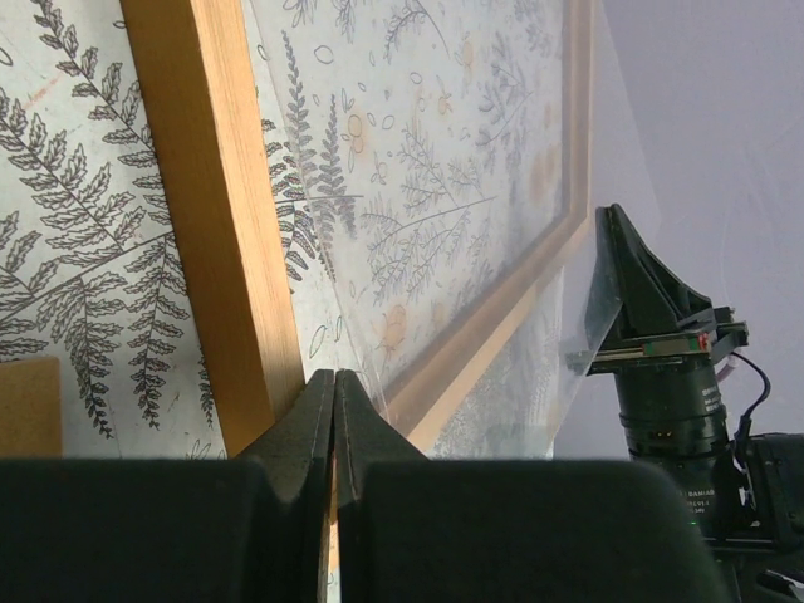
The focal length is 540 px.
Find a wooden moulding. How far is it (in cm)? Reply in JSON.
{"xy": [186, 32], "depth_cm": 10.8}
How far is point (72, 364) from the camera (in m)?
0.11
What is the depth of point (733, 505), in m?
0.32
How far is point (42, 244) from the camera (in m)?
0.10
